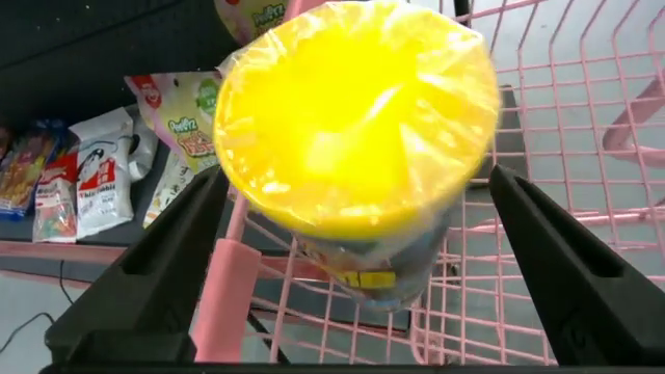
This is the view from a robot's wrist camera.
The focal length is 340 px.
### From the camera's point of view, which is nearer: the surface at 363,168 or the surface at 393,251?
the surface at 363,168

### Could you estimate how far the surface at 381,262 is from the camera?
0.108 m

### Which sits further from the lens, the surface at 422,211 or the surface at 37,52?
the surface at 37,52

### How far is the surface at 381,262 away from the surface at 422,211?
0.043 m

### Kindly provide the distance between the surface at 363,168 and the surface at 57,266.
1.588 m

